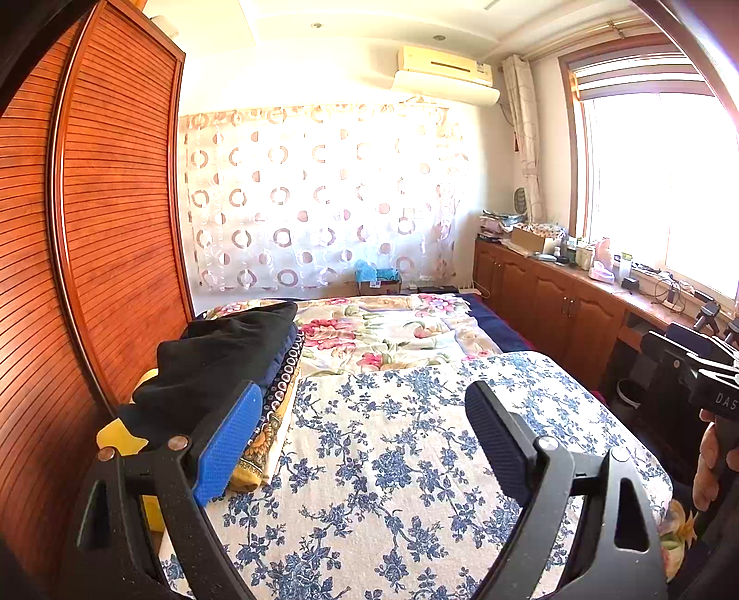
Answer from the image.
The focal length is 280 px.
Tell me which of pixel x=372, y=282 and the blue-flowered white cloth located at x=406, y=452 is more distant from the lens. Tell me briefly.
Pixel x=372, y=282 is further.
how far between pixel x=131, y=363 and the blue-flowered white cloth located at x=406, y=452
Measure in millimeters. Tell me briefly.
Roughly 908 millimeters in a straight line.
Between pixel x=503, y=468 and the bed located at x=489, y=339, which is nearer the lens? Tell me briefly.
Pixel x=503, y=468 is nearer the lens.
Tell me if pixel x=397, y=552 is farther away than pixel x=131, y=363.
No.
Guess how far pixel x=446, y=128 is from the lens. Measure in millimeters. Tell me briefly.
Roughly 1919 millimeters from the viewpoint.
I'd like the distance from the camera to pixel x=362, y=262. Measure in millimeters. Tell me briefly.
2251 millimeters.
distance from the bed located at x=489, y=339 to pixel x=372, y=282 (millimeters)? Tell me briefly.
They're about 1113 millimeters apart.
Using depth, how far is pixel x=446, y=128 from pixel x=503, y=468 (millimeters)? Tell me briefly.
Roughly 2489 millimeters in a straight line.
